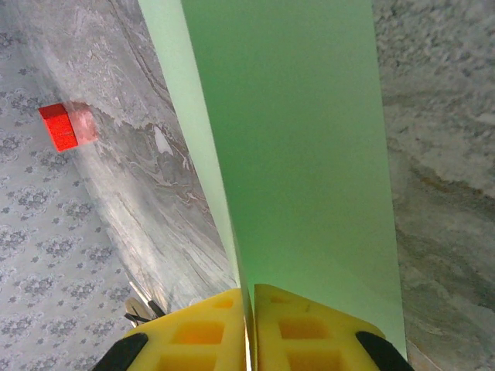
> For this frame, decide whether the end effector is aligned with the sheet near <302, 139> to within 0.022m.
No.
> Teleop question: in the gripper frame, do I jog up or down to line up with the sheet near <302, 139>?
Move up.
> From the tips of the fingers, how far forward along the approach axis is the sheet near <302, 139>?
1.5cm along the approach axis.
